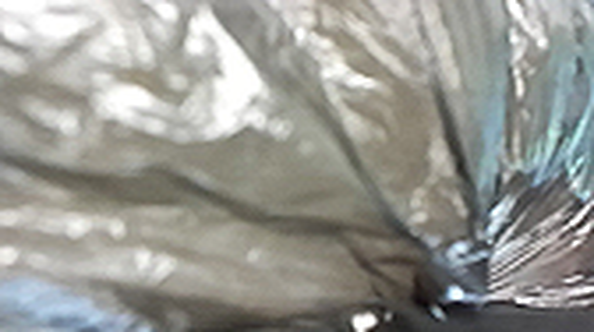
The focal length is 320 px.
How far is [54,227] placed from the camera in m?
0.126

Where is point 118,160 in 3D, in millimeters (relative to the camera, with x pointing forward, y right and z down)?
(137, -76, -2)

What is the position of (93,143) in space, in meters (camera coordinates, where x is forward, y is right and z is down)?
(0.133, -0.084, -0.010)

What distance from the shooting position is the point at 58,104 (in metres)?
0.125

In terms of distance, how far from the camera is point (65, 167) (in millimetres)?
127

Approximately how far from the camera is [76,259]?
12.9 cm

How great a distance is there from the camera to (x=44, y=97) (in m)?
0.123

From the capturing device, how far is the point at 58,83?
125mm

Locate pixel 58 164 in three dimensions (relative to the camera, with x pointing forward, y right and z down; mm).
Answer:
(126, -94, -1)

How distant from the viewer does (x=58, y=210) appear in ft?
0.416

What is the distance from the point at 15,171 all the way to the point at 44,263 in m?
0.037

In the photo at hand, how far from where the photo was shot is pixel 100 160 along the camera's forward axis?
0.133 metres

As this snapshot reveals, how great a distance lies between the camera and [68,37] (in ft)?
0.415
